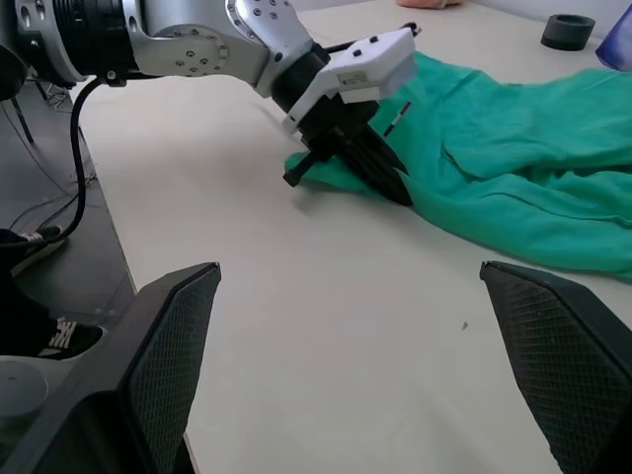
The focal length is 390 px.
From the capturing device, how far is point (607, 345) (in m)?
0.061

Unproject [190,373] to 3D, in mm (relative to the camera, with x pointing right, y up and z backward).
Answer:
(-25, -28, -80)

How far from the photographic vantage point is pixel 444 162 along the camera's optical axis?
1.052 ft

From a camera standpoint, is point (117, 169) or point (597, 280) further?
point (117, 169)

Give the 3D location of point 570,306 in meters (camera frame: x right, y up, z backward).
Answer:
(0.047, -0.012, -0.070)

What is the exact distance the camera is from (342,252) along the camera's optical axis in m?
0.268

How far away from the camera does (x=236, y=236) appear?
0.926ft

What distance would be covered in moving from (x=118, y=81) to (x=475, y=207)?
0.271m

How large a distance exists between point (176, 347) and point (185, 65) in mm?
250

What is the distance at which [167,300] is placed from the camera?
0.073 meters

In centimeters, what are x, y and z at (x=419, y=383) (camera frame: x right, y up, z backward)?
(5.6, -7.5, -20.0)

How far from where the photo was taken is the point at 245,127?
0.394 meters

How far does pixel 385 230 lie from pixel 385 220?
0.034 feet

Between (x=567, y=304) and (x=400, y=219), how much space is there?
222 millimetres

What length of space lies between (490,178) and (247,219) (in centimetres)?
18.9

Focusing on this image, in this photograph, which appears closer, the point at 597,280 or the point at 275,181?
the point at 597,280

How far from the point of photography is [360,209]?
0.300 m

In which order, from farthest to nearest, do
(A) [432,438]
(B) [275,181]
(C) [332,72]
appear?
(B) [275,181]
(C) [332,72]
(A) [432,438]

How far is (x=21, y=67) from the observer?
0.251 m

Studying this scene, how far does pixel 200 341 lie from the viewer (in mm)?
89

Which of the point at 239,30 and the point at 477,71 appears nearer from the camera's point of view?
the point at 239,30

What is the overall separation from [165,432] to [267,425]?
0.414 ft

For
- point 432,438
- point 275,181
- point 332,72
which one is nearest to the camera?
point 432,438
